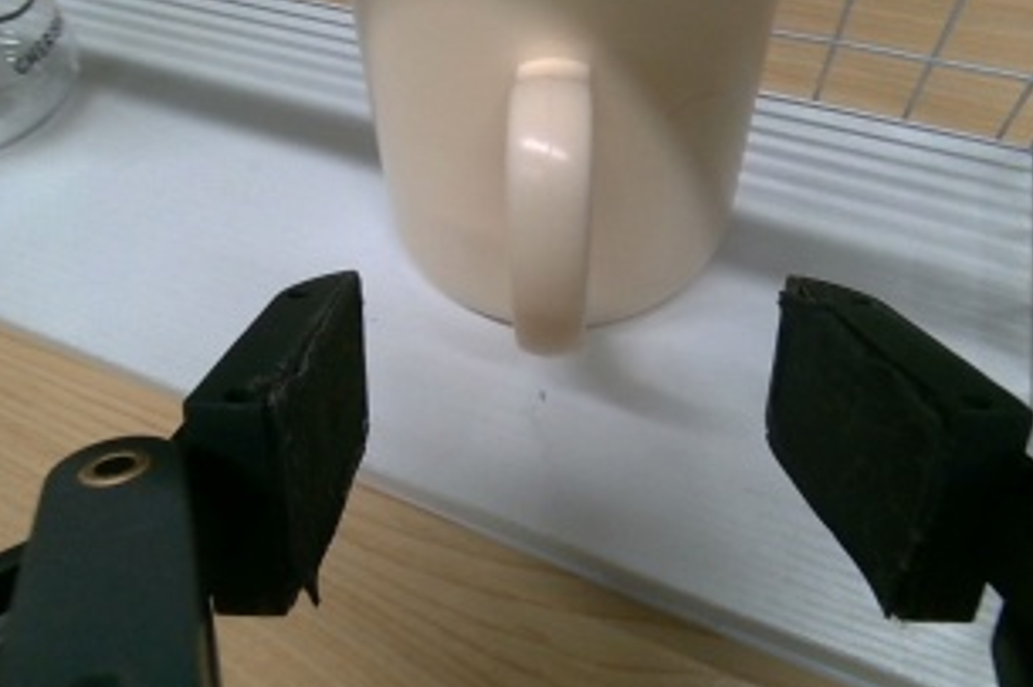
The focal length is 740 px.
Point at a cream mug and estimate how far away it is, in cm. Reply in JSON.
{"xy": [563, 15], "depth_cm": 10.8}
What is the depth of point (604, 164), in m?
0.127
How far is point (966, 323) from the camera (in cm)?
16.9
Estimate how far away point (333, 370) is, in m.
0.088
